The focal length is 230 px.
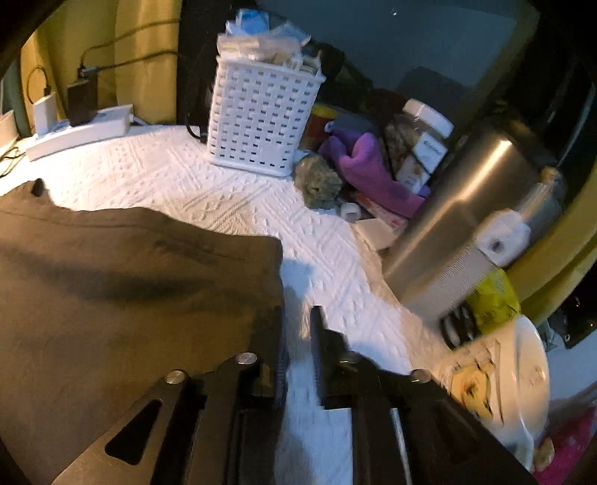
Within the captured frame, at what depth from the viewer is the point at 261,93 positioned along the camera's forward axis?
0.529ft

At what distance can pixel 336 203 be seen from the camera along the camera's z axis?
0.751ft

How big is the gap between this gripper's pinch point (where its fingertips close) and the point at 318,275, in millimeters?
52

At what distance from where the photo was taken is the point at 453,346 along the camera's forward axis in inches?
6.45

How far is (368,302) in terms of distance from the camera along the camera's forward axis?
171 mm

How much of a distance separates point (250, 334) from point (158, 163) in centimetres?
20.3

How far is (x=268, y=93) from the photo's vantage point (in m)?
0.163

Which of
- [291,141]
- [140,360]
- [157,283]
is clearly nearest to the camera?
[140,360]

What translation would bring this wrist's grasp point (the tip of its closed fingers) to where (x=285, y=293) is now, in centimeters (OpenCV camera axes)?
(-0.8, -1.1, 2.6)

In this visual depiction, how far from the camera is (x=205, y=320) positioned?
11.5cm

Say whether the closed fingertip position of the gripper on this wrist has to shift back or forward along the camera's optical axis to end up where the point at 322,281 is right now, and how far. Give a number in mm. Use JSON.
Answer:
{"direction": "forward", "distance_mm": 42}

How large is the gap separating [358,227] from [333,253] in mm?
40

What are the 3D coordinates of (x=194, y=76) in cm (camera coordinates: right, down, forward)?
(-12.7, -22.4, 20.0)

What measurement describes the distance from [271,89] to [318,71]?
43mm

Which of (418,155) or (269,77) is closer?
(269,77)

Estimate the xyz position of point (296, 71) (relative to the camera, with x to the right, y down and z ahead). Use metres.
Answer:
(0.000, -0.153, 0.145)

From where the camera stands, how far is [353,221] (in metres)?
0.220

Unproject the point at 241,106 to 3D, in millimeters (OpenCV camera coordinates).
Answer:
(-48, -134, 171)

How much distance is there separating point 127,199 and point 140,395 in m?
0.162

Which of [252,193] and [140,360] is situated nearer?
[140,360]

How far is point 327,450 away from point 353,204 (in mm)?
203

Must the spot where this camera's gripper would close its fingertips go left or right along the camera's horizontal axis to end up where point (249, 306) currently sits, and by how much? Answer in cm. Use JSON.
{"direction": "left", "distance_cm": 2.8}

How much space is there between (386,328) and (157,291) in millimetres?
160

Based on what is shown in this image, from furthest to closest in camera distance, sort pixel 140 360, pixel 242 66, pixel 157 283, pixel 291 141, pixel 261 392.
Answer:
1. pixel 291 141
2. pixel 242 66
3. pixel 157 283
4. pixel 140 360
5. pixel 261 392

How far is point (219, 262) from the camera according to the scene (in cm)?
13.9

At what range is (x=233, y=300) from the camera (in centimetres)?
12.6
